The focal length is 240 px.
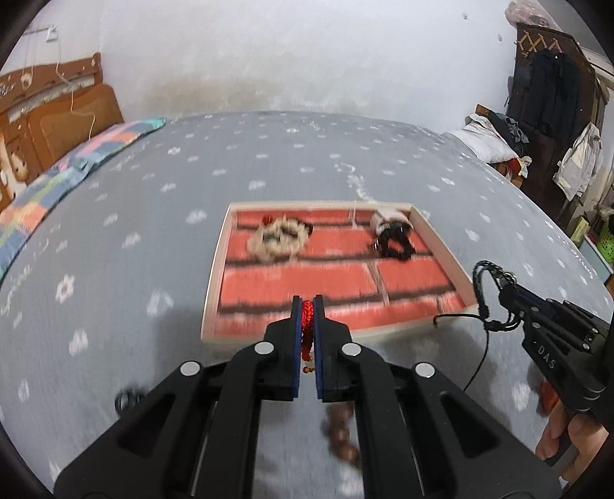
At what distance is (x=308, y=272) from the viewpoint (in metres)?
0.309

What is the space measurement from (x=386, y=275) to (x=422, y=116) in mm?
1545

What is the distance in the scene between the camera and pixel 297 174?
54.9cm

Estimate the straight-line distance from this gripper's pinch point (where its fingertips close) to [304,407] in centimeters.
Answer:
12.1

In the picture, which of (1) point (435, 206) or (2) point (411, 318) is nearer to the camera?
(2) point (411, 318)

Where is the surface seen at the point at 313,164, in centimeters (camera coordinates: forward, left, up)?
(61.1, -1.9, 21.7)

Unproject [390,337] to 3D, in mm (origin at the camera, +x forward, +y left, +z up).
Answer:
(226, -88, -97)

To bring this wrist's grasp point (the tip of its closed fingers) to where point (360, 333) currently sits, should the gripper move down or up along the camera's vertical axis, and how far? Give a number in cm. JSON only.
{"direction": "down", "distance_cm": 4.8}

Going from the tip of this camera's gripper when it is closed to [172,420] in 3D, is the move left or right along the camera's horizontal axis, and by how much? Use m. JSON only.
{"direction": "left", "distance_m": 0.032}

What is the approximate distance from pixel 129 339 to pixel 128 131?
1069 millimetres

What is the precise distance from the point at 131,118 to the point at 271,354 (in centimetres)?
174.5

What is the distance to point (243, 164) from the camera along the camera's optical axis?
1.930 ft

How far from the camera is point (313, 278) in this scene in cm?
30.1

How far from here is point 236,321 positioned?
0.245m

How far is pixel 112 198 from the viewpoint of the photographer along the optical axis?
432 millimetres

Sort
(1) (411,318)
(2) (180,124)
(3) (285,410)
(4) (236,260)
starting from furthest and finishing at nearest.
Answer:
(2) (180,124) > (4) (236,260) > (1) (411,318) > (3) (285,410)

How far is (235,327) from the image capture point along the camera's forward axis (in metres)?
0.239

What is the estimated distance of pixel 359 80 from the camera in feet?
3.818

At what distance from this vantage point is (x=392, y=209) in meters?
0.407

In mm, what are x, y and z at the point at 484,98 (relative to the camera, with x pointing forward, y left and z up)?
(1190, -1397, 1151)

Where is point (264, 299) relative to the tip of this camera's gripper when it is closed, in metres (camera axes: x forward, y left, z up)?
(0.141, 0.049, -0.029)

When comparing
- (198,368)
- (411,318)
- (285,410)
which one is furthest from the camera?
(411,318)

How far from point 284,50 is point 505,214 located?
132.6 centimetres

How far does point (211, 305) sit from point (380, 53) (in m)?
1.565

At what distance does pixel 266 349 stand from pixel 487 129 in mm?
1926

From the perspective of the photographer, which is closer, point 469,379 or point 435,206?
point 469,379

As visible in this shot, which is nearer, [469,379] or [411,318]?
[469,379]
